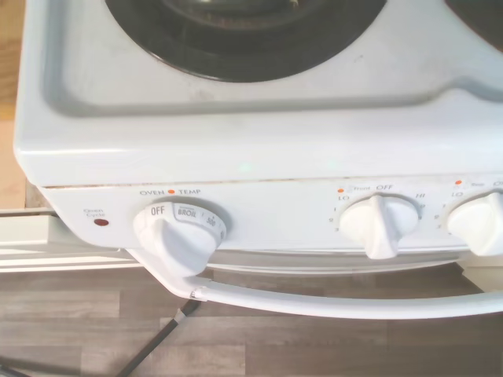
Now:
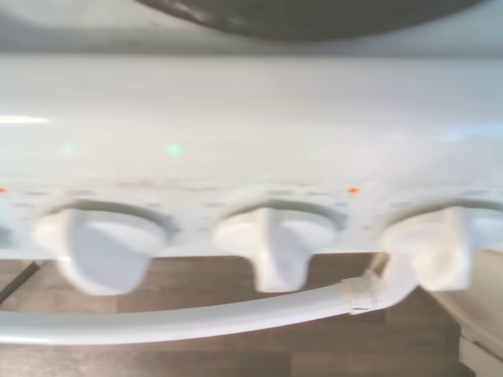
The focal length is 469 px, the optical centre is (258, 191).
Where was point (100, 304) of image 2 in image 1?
[230, 359]
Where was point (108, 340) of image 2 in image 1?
[425, 313]
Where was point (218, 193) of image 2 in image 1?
out of view
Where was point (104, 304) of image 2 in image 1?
[234, 359]
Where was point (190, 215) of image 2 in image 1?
out of view
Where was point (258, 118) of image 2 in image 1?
out of view
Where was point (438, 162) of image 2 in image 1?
out of view
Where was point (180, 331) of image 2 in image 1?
[477, 306]
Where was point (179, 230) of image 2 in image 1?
out of view
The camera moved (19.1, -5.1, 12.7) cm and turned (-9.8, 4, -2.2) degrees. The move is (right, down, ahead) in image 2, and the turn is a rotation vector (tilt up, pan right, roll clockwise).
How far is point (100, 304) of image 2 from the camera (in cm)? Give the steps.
In image 1: (230, 359)
Lens distortion: small
Corrected for the turn = (230, 359) rotated by (9.8, -4, 2.2) degrees = (194, 272)
Disparity in x = 194 - 100 = 94 px
Pixels from centre = 194 - 258 = -64 px
Depth = (focal length × move right - pixels from centre × move ahead) / disparity = (469 × 19.1 - (-64) × 12.7) / 94 = (8957.9 - (-812.8)) / 94 = 9770.7 / 94 = 103.9 cm
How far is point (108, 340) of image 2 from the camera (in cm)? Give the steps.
In image 1: (425, 313)
Lens distortion: small
Corrected for the turn = (425, 313) rotated by (9.8, -4, 2.2) degrees = (382, 234)
Disparity in x = 382 - 108 = 274 px
Pixels from centre = 382 - 258 = 124 px
Depth = (focal length × move right - pixels from centre × move ahead) / disparity = (469 × 19.1 - 124 × 12.7) / 274 = (8957.9 - 1574.8) / 274 = 7383.1 / 274 = 26.9 cm
